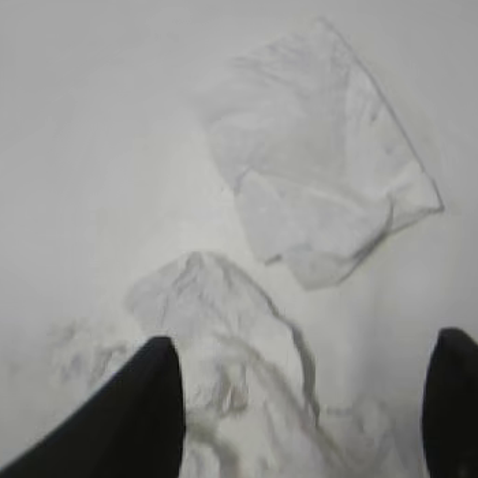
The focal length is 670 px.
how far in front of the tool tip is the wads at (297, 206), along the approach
14.2 centimetres.

